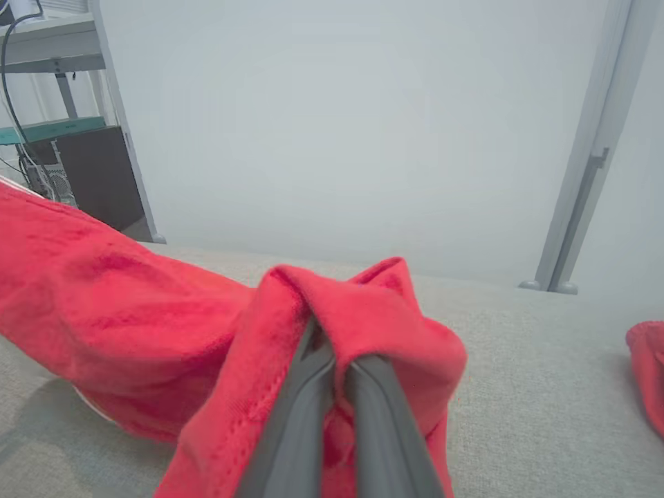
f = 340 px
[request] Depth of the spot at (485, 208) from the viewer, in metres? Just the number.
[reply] 0.663
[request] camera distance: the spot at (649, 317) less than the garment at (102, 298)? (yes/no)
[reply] no
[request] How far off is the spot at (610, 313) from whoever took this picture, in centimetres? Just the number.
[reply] 36.1
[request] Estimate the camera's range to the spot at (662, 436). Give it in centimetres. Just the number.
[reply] 21.1
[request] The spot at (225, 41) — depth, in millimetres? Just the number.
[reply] 694
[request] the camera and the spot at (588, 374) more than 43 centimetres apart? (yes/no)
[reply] no
